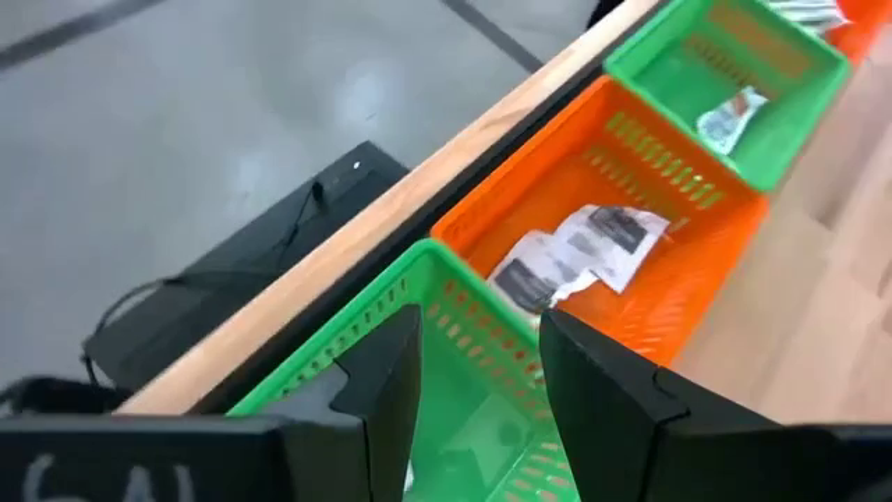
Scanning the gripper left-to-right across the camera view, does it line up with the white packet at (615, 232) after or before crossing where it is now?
After

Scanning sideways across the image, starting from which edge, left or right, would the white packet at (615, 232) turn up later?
Left

